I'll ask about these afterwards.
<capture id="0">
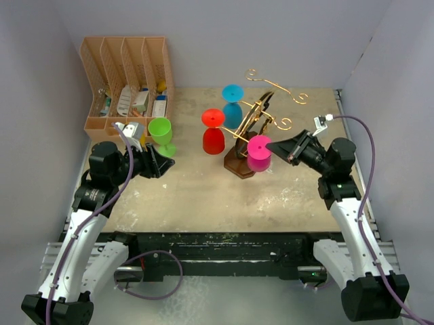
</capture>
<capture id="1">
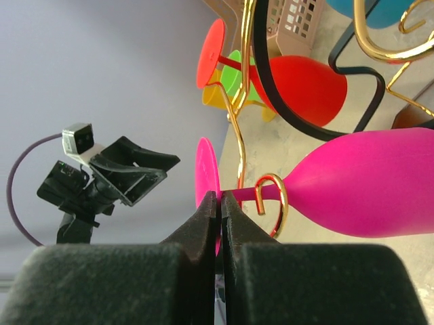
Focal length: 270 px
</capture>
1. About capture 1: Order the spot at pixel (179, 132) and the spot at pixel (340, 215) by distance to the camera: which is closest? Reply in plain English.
Of the spot at pixel (179, 132) and the spot at pixel (340, 215), the lower depth value goes to the spot at pixel (340, 215).
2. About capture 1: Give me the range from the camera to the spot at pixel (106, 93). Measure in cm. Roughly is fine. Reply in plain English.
The spot at pixel (106, 93) is at a depth of 77 centimetres.
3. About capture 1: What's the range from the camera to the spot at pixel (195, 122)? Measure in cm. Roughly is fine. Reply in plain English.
The distance from the camera to the spot at pixel (195, 122) is 88 centimetres.
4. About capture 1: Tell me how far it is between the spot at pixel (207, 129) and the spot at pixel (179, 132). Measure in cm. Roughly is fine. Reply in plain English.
Going straight from the spot at pixel (207, 129) to the spot at pixel (179, 132) covers 10 centimetres.
